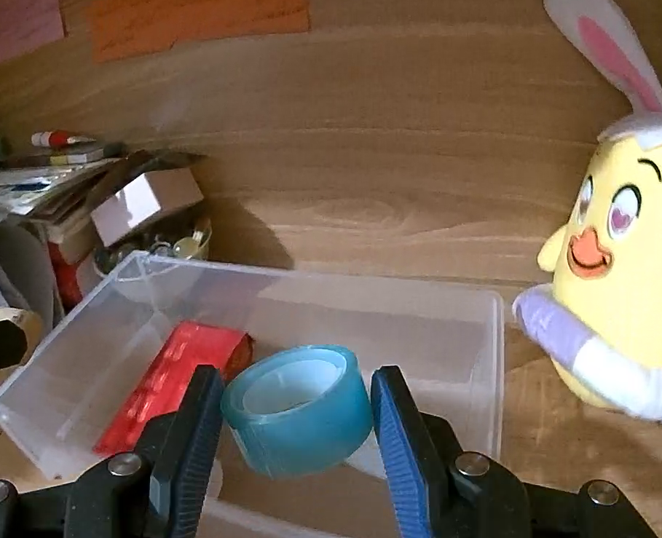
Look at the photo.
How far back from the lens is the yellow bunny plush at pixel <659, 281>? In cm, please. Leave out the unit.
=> 18.2
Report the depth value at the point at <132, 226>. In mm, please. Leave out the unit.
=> 340
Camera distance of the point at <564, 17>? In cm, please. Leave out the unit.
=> 23.3
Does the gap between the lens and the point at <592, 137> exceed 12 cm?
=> Yep.
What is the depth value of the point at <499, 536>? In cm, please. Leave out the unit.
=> 5.8
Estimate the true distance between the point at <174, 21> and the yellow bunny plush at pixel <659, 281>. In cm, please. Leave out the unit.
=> 38.1
